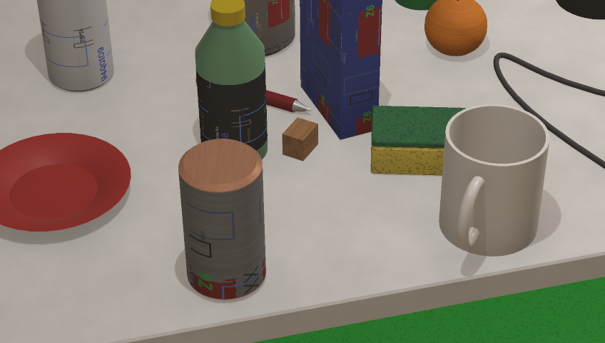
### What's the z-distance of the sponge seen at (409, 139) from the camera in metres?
approx. 1.20 m

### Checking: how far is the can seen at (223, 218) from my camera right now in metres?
approx. 1.04 m

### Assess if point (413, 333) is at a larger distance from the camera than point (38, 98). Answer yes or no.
yes

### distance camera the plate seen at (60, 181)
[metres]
approx. 1.22 m

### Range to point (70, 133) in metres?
approx. 1.25 m

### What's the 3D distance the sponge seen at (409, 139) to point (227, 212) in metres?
approx. 0.24 m

